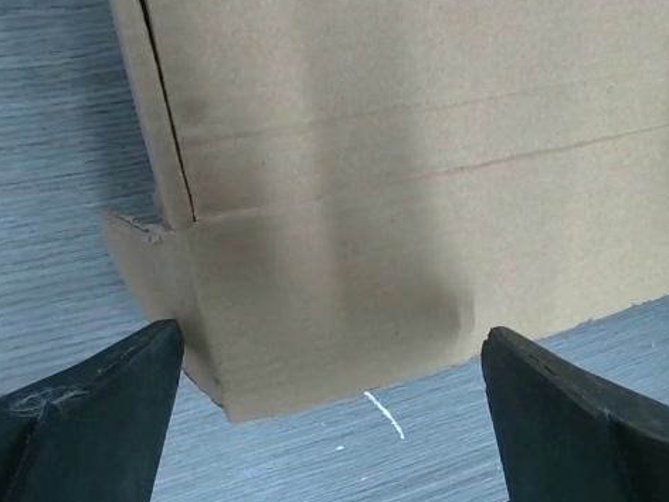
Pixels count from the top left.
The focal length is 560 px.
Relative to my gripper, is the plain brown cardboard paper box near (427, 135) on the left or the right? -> Right, no doubt.
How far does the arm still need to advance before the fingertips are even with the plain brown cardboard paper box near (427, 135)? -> 28 millimeters more.
